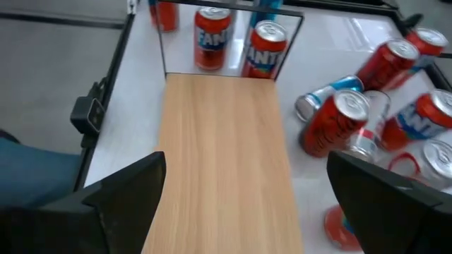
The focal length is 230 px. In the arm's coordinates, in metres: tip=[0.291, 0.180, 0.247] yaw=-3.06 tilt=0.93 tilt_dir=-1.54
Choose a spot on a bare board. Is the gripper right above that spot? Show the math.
Bare board: pixel (222, 155)
Going straight down, the gripper lands at: (223, 230)
Offset right in the picture ≈ -0.001 m
Offset up in the picture ≈ 0.100 m
Picture right, in the arm's axes = (cos(yaw), sin(yaw)) = (cos(-3.06), sin(-3.06)) = (-0.997, -0.082)
Picture up, in the arm's axes = (-sin(yaw), cos(yaw)) = (0.082, -0.997)
Move = offset right × picture right + offset up × picture up = -0.001 × (-0.997, -0.082) + 0.100 × (0.082, -0.997) = (0.009, -0.100) m
Goal = tip + move = (0.291, 0.180) + (0.009, -0.100) = (0.300, 0.080) m
Distance to move = √(0.009² + (-0.100)²) = 0.100 m
Lined up (within 0.02 m)? 0.100 ≥ 0.02, so no
